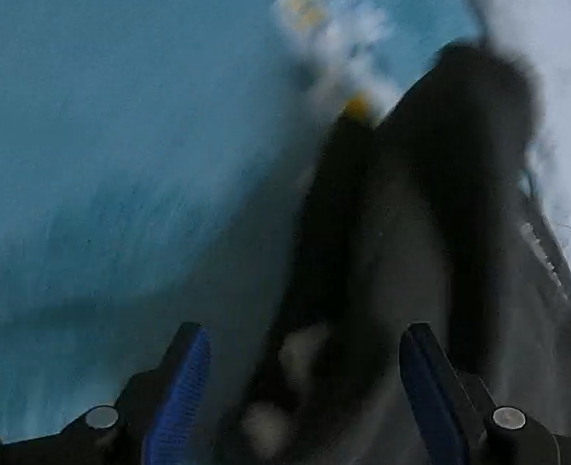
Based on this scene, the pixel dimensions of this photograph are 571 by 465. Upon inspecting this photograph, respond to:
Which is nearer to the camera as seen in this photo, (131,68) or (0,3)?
(0,3)

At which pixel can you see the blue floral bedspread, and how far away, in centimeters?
(3, 32), 14.6 centimeters

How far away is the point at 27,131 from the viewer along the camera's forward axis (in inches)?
6.16

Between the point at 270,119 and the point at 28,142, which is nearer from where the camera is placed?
the point at 28,142

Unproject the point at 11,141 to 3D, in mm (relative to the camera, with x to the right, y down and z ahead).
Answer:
(-111, -35, 152)

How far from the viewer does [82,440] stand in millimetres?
74

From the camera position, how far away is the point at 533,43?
0.436 m

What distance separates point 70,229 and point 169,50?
98 mm

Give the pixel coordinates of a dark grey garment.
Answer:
[428, 255]

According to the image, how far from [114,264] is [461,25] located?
0.382 m

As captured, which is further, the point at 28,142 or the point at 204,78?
the point at 204,78

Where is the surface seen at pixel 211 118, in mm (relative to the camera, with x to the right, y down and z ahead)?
(-37, -57, 215)

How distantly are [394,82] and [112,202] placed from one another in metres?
0.229

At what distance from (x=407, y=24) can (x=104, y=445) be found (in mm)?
363

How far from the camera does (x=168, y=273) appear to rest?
19.6 centimetres

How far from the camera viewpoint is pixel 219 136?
218 mm

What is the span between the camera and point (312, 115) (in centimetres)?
25.8

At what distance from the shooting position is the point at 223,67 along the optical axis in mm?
220

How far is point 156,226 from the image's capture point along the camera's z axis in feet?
0.640
